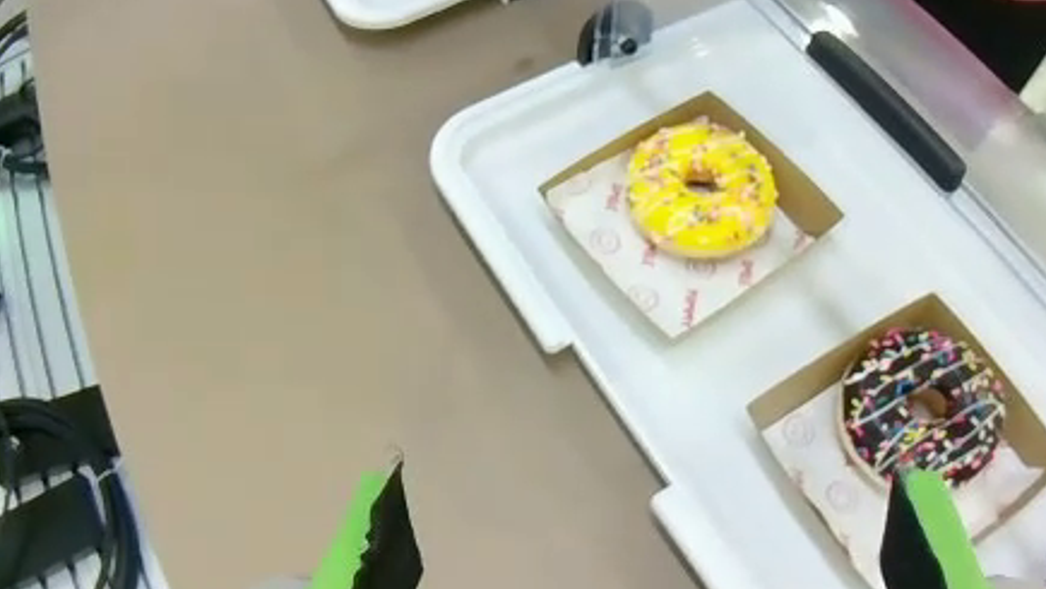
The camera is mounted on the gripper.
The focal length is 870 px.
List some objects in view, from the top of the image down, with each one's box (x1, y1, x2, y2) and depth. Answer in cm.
1. brown cardboard tray: [539, 91, 842, 337]; 51.8 cm
2. yellow donut: [628, 118, 777, 260]; 55.1 cm
3. chocolate donut with sprinkles: [842, 329, 1008, 486]; 45.5 cm

